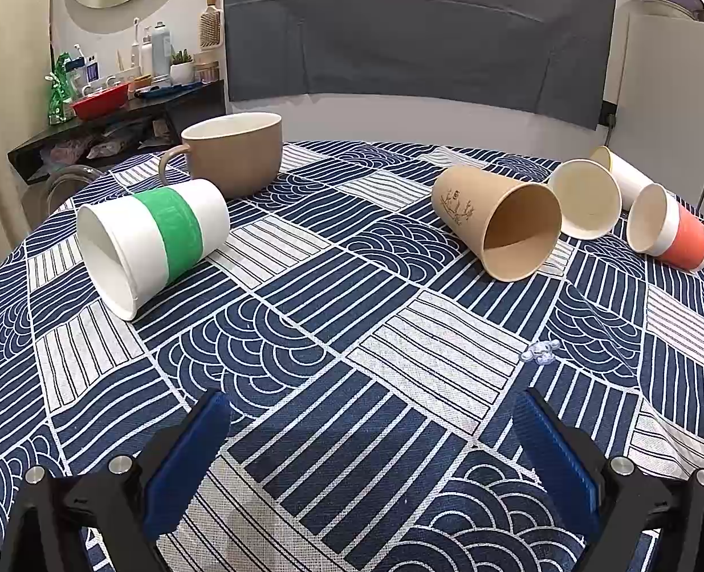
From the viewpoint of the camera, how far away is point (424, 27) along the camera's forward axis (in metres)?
0.74

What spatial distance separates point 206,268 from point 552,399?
22.5 centimetres

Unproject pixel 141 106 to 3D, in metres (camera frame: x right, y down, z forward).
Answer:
(-0.494, -0.415, 0.631)

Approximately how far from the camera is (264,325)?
18.7 cm

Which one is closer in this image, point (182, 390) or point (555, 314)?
point (182, 390)

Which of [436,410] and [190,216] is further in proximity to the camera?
[190,216]

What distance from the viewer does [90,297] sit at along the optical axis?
199 millimetres

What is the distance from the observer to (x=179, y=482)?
0.07 m

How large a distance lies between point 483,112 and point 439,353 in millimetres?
955

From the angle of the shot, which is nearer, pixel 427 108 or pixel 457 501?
pixel 457 501

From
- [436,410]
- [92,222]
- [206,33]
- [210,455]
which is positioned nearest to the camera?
[210,455]

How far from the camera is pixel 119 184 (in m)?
0.37

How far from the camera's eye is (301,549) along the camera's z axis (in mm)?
98

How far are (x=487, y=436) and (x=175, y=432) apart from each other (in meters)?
0.12

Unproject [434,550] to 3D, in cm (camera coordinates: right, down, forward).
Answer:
(2.8, 9.5, 9.8)

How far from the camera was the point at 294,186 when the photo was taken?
13.21 inches

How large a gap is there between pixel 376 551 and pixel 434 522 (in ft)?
0.08

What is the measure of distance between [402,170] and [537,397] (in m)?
0.33

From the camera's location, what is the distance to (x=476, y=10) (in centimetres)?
69.2

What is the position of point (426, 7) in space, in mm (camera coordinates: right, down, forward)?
(186, -743, 700)

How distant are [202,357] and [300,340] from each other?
0.05 metres

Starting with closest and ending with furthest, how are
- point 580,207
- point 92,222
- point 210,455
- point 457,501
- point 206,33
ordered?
point 210,455
point 457,501
point 92,222
point 580,207
point 206,33

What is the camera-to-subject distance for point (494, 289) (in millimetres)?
215
